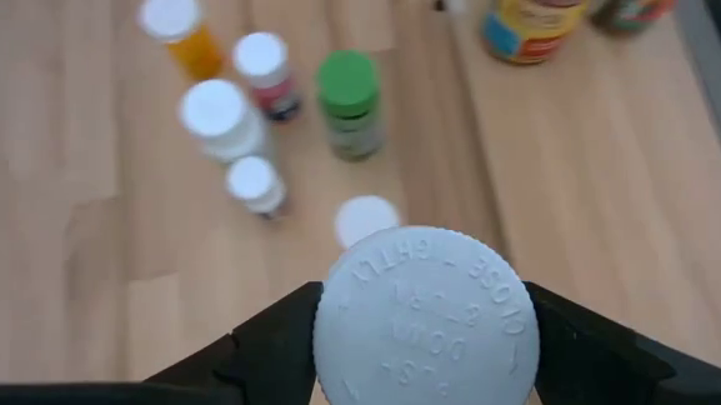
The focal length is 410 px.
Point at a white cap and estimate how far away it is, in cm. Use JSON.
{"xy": [259, 51], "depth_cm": 30.6}
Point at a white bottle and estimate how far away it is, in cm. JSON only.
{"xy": [220, 119], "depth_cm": 27.3}
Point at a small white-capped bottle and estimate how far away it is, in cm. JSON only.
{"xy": [256, 186], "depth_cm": 29.0}
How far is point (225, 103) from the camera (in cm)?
27.5
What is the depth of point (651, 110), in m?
0.337
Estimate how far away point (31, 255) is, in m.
0.342
